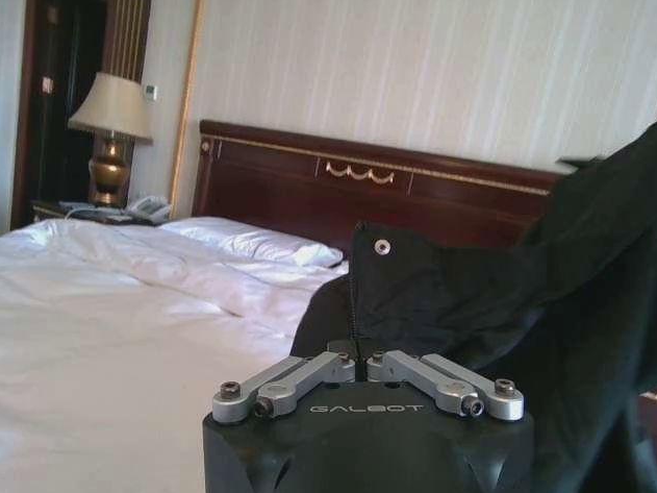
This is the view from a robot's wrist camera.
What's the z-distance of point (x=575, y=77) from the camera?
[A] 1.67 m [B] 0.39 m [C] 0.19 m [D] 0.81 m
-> A
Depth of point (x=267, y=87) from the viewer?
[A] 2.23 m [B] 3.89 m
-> A
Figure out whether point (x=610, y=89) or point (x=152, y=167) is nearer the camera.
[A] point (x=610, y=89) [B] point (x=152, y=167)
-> A
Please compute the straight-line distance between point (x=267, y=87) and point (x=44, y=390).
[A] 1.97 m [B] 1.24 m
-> A
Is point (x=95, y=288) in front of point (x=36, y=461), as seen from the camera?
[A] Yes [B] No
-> B
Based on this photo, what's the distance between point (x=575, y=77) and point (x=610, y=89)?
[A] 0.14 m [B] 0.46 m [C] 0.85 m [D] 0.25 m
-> A
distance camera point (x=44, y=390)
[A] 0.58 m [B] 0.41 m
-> A
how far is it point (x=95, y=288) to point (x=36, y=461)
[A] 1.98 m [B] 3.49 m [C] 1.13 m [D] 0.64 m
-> D
